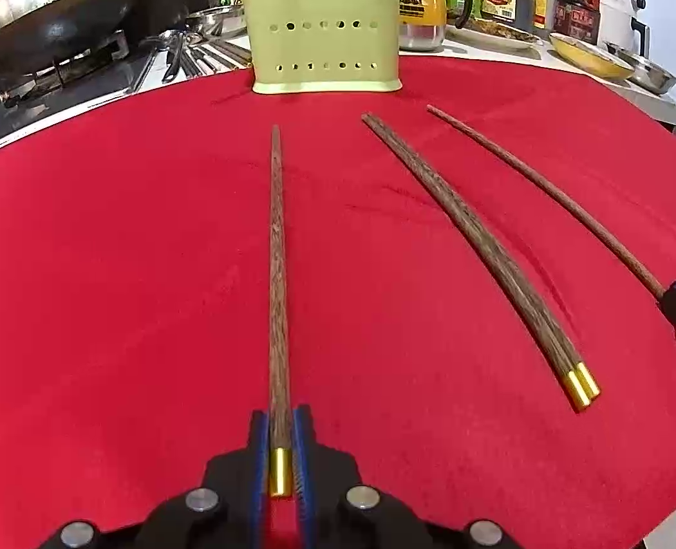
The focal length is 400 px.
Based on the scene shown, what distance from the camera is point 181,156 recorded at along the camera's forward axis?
0.26 m

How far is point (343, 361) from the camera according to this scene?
0.480 feet

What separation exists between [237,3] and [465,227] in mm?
712

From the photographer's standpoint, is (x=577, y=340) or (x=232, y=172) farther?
(x=232, y=172)

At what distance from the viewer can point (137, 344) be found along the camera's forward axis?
0.490 ft

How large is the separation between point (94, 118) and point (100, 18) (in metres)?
0.24

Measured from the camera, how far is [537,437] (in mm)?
124

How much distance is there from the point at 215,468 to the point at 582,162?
33.3 cm

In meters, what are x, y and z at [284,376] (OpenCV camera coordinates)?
(-0.019, 0.037, 0.138)

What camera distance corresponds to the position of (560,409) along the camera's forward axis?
132 millimetres

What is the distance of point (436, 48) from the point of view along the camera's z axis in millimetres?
505

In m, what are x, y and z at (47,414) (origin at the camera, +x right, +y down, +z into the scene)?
(-0.118, 0.055, 0.123)

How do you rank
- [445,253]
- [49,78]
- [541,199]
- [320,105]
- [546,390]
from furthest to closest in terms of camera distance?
[49,78]
[320,105]
[541,199]
[445,253]
[546,390]

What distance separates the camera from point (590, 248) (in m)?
0.20

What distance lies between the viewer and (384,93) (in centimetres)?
34.1

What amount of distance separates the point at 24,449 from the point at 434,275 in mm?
194

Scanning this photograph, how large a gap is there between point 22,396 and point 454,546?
17.5 centimetres

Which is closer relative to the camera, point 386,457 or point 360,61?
point 386,457

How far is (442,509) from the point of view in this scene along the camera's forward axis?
107 millimetres

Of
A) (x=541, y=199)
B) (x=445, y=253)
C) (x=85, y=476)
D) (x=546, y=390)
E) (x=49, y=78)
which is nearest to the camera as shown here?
(x=85, y=476)

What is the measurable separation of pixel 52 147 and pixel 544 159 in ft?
1.44

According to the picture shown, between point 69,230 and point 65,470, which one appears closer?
point 65,470

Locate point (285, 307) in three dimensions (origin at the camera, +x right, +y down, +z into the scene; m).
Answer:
(-0.022, 0.014, 0.163)
